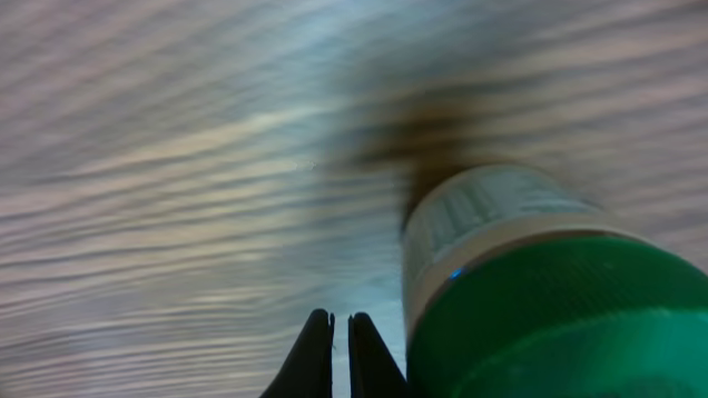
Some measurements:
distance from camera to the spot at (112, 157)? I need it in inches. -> 5.5 inches
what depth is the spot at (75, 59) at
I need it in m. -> 0.128 metres
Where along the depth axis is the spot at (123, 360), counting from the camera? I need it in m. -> 0.174 metres
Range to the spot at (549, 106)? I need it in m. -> 0.120 metres
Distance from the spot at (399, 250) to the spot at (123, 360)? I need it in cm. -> 14.7 centimetres
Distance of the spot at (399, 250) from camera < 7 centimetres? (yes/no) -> No
